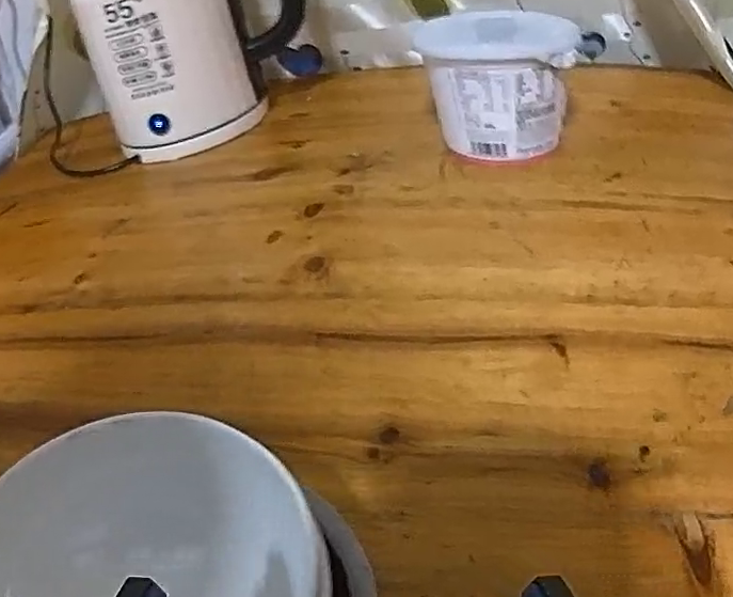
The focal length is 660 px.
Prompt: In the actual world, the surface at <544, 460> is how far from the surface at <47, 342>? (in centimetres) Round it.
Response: 30

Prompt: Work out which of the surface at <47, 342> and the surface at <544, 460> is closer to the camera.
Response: surface at <544, 460>

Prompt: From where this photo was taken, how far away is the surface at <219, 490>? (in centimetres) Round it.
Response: 17

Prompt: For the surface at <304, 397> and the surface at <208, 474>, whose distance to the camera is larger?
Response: surface at <304, 397>

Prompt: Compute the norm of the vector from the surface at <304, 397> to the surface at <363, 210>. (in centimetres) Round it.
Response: 16

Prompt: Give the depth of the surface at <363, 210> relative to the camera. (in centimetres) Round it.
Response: 43

